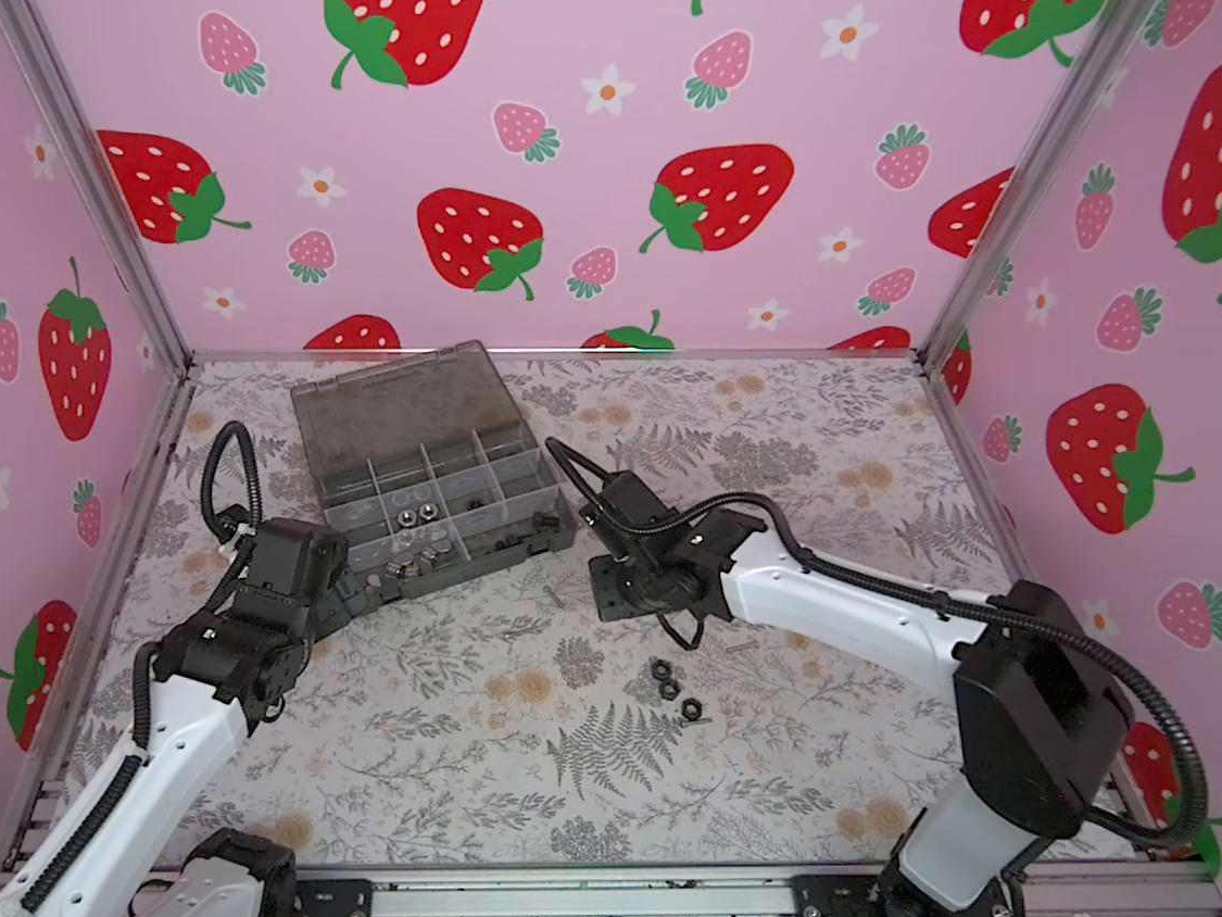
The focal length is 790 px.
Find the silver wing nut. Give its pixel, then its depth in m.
(404, 569), 0.982 m
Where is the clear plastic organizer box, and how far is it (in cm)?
(435, 474), 102.2 cm
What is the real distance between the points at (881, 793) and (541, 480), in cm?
52.6
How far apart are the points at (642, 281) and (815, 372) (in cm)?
30.6
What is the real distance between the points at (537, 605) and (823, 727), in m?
0.35
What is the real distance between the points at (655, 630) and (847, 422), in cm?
45.5
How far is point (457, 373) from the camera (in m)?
1.22
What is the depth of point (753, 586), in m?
0.59
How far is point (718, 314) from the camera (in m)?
1.22
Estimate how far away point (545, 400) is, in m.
1.18
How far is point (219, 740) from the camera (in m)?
0.52
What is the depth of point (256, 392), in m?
1.19
